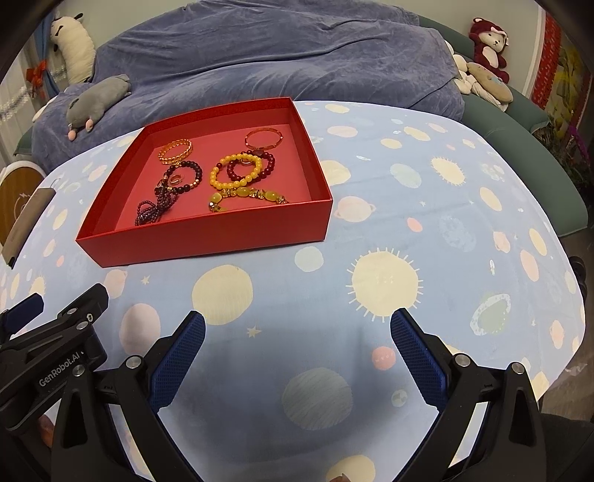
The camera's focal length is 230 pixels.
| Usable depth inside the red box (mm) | 49 |
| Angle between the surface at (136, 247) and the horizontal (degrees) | 90 |
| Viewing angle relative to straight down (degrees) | 35 |
